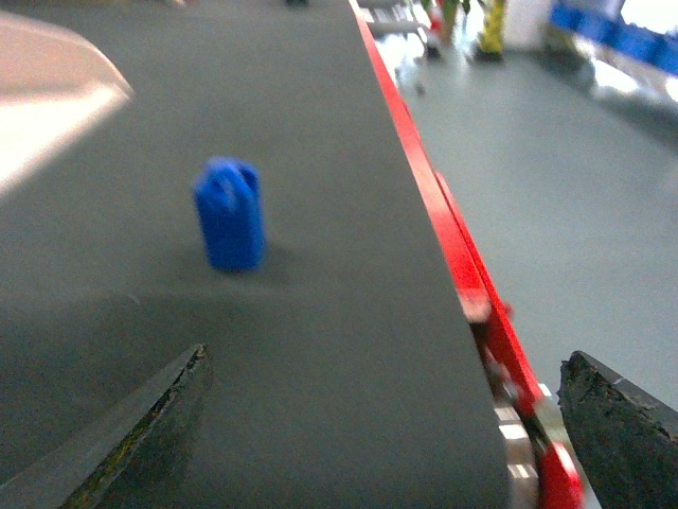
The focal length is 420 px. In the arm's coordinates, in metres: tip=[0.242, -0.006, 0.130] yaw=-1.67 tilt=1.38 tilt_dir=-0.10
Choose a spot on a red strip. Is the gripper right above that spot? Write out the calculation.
Red strip: pixel (456, 244)
Where the gripper would land: below the image
Error right in the image ~ 0.108 m
Error up in the image ~ 0.294 m
Image right, in the arm's axes = (cos(yaw), sin(yaw)) = (cos(-1.67), sin(-1.67)) = (-0.099, -0.995)
Image up, in the arm's axes = (-sin(yaw), cos(yaw)) = (0.995, -0.099)
Move = error right * image right + error up * image up = 0.108 * (-0.099, -0.995) + 0.294 * (0.995, -0.099) = (0.282, -0.137) m
Target = tip + move = (0.242, -0.006) + (0.282, -0.137) = (0.524, -0.143) m
Distance to move = sqrt(0.282**2 + (-0.137)**2) = 0.314 m
Lined up (within 0.02 m)? 0.314 >= 0.02, so no
